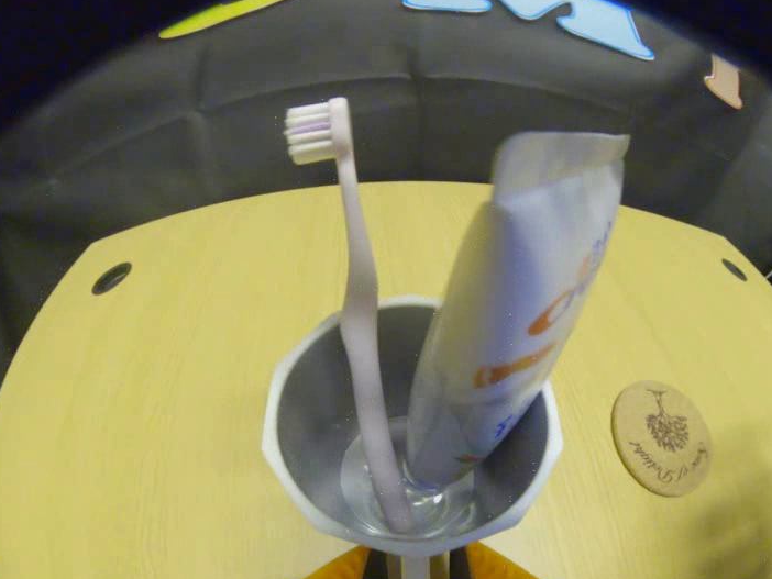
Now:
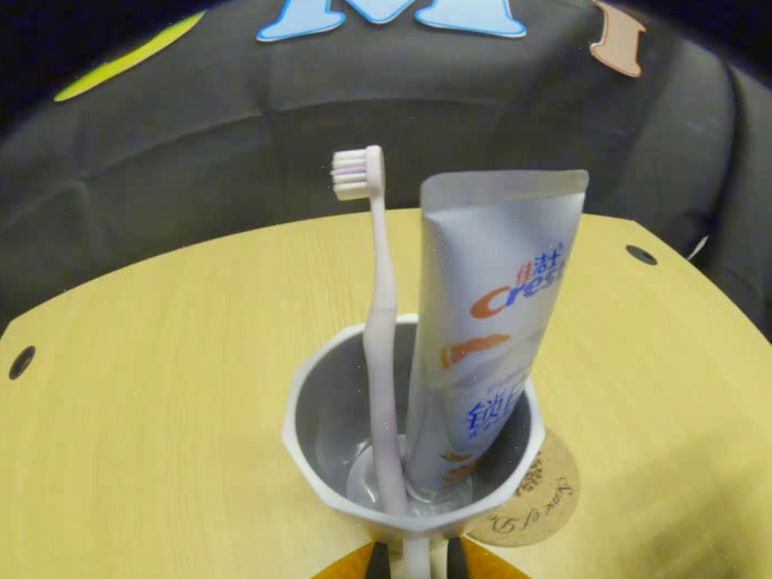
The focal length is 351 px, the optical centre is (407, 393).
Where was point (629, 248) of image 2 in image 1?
[724, 262]
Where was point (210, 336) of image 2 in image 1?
[380, 272]
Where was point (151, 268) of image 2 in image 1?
[280, 202]
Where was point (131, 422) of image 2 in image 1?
[288, 346]
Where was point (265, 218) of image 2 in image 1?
[398, 174]
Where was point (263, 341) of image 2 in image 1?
[442, 285]
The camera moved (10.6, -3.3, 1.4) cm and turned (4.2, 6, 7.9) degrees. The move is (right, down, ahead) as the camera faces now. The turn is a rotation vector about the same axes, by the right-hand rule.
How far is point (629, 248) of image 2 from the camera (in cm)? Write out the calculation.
Same point in image 1: (724, 262)
Lens distortion: too large to triangulate
Depth ≈ 40.1 cm
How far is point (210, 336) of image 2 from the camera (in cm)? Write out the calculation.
Same point in image 1: (380, 272)
Lens distortion: too large to triangulate
Depth ≈ 27.2 cm
